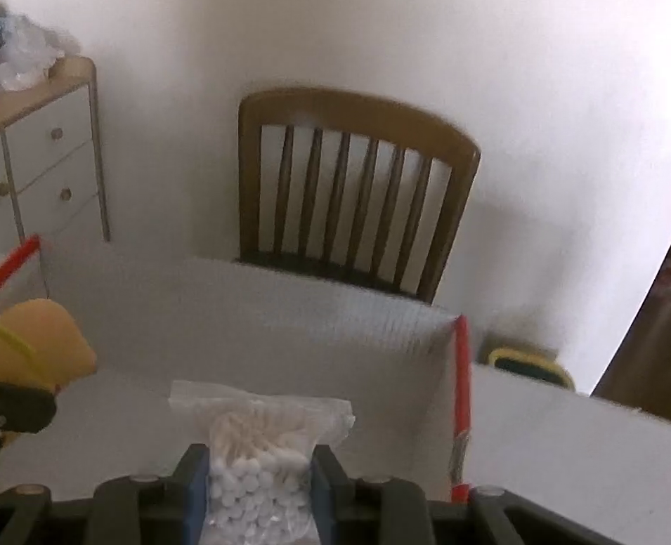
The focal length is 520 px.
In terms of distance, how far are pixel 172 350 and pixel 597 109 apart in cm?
89.6

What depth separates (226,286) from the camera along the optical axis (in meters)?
0.302

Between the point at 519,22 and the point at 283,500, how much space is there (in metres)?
0.929

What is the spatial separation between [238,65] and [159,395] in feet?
2.551

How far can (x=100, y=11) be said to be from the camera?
900mm

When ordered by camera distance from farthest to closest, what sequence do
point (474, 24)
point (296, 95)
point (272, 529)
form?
point (296, 95) → point (474, 24) → point (272, 529)

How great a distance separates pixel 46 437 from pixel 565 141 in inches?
38.02

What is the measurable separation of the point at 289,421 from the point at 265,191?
94.3cm

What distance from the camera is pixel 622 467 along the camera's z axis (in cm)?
34.6

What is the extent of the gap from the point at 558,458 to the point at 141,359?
31.3 centimetres

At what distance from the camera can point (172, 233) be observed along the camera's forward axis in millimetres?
1179

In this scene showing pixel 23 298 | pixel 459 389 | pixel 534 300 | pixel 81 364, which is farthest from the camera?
pixel 534 300

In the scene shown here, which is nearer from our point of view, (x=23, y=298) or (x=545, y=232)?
(x=23, y=298)

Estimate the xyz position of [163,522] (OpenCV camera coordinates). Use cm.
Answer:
(-3.1, 4.6, 8.5)

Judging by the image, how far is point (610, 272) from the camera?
105.6 cm

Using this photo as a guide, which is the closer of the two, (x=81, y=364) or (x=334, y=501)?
(x=334, y=501)

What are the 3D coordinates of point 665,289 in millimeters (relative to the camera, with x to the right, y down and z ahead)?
(1608, 29, 2171)

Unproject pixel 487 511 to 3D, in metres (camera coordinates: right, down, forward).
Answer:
(0.027, 0.040, 0.080)

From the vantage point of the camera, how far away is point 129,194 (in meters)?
1.133

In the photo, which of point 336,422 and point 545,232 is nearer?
point 336,422

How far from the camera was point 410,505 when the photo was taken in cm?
8.5

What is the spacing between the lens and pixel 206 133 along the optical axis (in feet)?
3.390

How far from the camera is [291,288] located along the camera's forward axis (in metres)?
0.297
